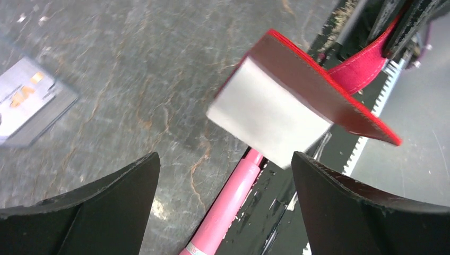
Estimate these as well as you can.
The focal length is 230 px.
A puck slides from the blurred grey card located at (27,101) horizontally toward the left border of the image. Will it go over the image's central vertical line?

No

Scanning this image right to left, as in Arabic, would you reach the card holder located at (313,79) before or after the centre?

Before

